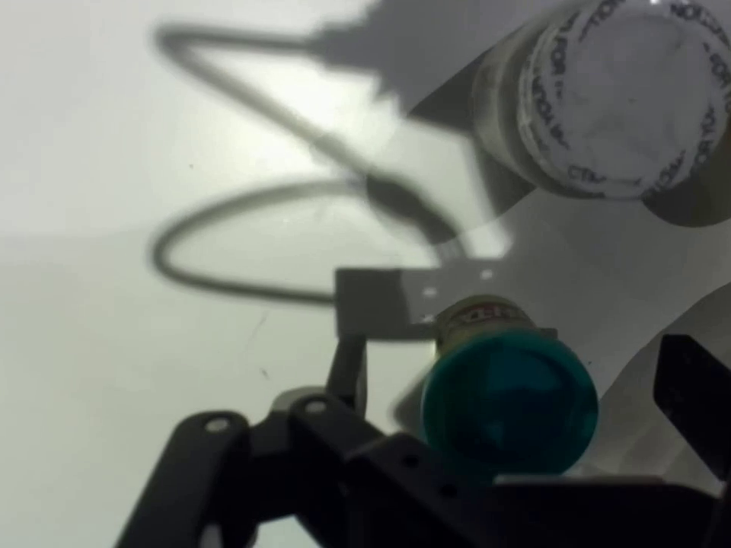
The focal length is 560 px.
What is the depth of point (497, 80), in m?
0.130
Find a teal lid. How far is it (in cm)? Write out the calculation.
Position in the image: (509, 400)
Endpoints: (422, 405), (597, 399)
Apparent span = √((597 − 422)² + (405 − 399)²) = 175 px
Physical span ≈ 5.0 cm
Distance from the camera = focal length × physical span ÷ apparent span = 560 × 5.0 ÷ 175 = 16.0 cm
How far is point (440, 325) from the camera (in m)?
0.207
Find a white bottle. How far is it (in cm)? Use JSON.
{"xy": [628, 98], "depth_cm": 10.8}
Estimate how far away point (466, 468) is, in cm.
16.6
